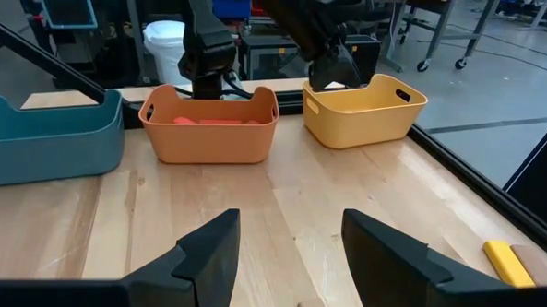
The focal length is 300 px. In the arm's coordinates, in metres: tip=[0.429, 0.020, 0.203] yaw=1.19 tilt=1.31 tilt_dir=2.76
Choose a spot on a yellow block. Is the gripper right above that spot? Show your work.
Yellow block: pixel (513, 273)
Where the gripper would land: below the image
Gap right in the image ~ 0.257 m
Gap up in the image ~ 0.118 m
Image right, in the arm's axes = (cos(yaw), sin(yaw)) = (cos(1.19), sin(1.19)) = (0.372, 0.928)
Image up, in the arm's axes = (-sin(yaw), cos(yaw)) = (-0.928, 0.372)
Move = gap right * image right + gap up * image up = 0.257 * (0.372, 0.928) + 0.118 * (-0.928, 0.372) = (-0.014, 0.282) m
Goal = tip + move = (0.429, 0.020) + (-0.014, 0.282) = (0.415, 0.302) m
Length of the move = sqrt((-0.014)**2 + 0.282**2) = 0.282 m
Lined up (within 0.02 m)? 0.282 >= 0.02, so no
